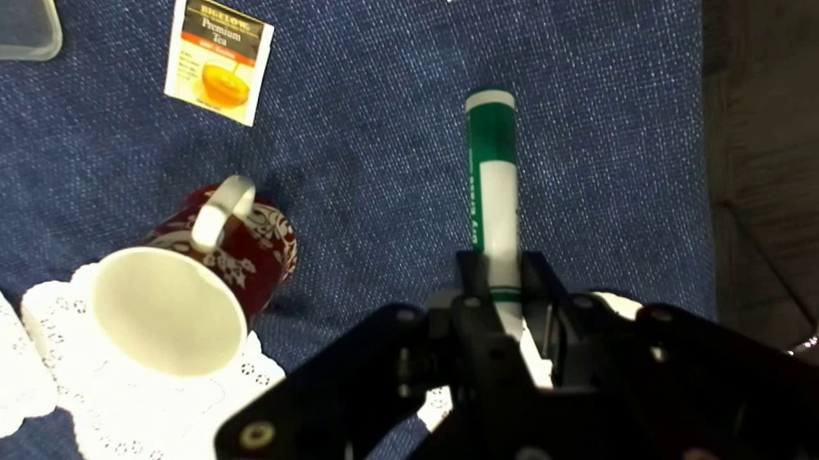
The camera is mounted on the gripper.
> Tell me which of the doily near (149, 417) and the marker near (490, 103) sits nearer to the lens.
marker
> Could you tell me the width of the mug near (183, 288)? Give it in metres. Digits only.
0.08
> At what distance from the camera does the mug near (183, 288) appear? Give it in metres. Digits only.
0.31
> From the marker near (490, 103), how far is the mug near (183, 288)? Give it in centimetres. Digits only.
24
